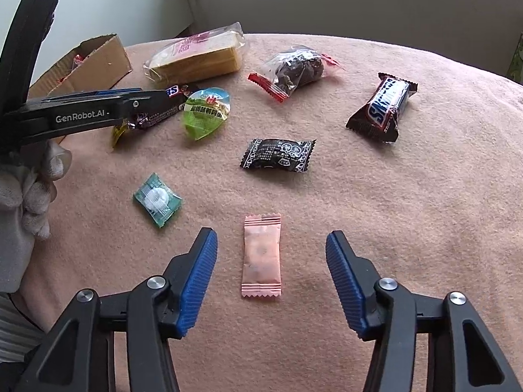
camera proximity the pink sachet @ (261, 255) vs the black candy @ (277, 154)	pink sachet
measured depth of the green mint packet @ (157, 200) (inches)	6
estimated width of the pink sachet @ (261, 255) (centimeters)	2
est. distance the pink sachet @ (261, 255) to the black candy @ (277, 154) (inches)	3
